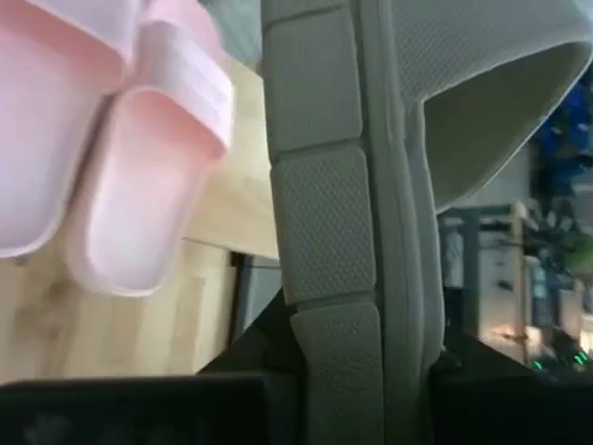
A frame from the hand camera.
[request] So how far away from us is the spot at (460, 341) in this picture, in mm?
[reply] Looks like 67 mm.
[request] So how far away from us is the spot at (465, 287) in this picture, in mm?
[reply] Looks like 2512 mm.
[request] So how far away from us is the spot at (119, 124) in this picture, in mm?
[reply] Looks like 287 mm.
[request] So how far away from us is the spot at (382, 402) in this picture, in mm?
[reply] Looks like 65 mm.
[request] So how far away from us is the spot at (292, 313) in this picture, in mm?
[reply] Looks like 69 mm.
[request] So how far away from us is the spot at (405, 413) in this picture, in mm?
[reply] Looks like 65 mm.
